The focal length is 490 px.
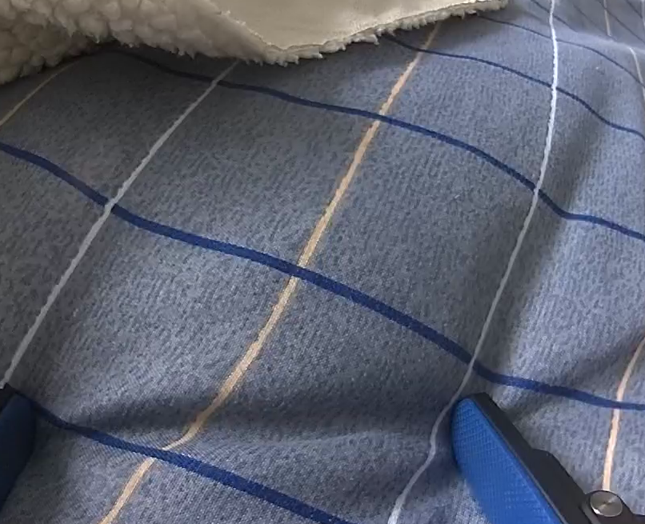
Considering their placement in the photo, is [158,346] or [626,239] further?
[626,239]

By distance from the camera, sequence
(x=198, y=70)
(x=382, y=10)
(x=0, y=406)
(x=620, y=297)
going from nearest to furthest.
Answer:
(x=0, y=406) → (x=620, y=297) → (x=198, y=70) → (x=382, y=10)

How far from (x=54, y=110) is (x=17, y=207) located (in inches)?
1.29

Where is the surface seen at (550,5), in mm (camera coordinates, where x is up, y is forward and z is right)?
(127, 207, 121)

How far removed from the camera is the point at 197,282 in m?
0.082

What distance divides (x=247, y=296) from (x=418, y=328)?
0.030m

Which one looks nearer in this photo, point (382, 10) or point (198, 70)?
point (198, 70)

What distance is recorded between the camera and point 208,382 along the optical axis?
0.239 ft

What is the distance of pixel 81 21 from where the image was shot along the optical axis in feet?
0.337

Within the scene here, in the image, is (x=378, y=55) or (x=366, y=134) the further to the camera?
(x=378, y=55)

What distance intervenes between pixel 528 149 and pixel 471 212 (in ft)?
0.105

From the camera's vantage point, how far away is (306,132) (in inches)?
4.23

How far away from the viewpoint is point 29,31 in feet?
0.352

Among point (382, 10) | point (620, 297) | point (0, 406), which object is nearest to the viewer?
point (0, 406)

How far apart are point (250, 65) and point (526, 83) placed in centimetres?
8.3

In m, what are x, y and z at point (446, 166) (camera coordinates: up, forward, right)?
(0.021, 0.106, 0.028)

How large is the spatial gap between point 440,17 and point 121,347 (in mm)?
145

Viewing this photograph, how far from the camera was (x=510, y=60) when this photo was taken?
143mm

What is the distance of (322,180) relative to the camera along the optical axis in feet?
0.325

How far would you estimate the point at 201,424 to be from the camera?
7.2 cm

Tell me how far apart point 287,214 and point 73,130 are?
56 millimetres

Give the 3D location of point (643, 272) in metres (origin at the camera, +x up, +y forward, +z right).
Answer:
(-0.003, 0.096, 0.075)

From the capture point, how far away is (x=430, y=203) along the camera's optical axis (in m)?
0.099
